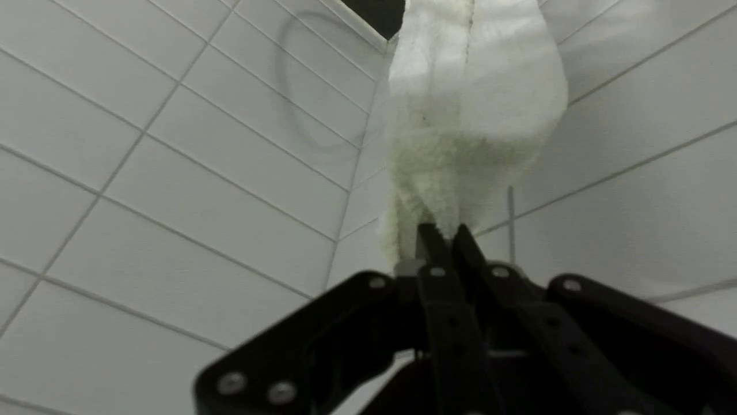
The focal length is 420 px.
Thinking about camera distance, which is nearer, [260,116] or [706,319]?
[706,319]

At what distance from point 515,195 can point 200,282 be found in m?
0.264

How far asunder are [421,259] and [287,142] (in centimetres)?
36.5

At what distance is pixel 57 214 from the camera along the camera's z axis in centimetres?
31.6

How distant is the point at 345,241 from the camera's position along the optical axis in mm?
445

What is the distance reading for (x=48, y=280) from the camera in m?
0.297

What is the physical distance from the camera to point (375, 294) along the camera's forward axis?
0.113 metres

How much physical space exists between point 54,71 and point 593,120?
0.418 meters

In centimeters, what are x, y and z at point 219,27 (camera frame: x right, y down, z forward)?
(-17.4, -20.9, 49.0)

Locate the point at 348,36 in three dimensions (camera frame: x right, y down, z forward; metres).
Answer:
(-0.031, -0.263, 0.649)

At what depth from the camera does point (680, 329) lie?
0.330 ft

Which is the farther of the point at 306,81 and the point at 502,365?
the point at 306,81

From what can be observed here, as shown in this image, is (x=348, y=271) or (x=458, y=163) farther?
(x=348, y=271)

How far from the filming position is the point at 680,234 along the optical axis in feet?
0.590

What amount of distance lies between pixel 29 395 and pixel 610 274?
0.346 m

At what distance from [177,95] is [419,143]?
1.120 ft

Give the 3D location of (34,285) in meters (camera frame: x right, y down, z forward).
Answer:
(-0.230, 0.053, 0.292)

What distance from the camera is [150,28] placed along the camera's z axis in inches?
16.98

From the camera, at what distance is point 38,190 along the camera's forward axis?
315mm

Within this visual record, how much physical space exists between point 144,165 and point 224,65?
16.3 cm

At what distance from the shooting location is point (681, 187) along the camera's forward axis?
0.622 ft

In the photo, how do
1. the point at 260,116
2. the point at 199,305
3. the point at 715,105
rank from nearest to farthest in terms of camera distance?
the point at 715,105 < the point at 199,305 < the point at 260,116

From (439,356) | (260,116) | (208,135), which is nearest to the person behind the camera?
(439,356)
